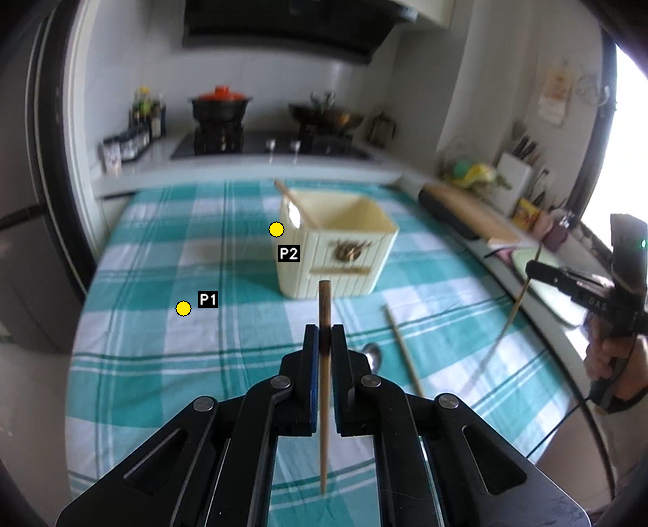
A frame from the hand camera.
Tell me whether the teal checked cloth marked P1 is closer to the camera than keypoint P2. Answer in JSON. {"value": true}
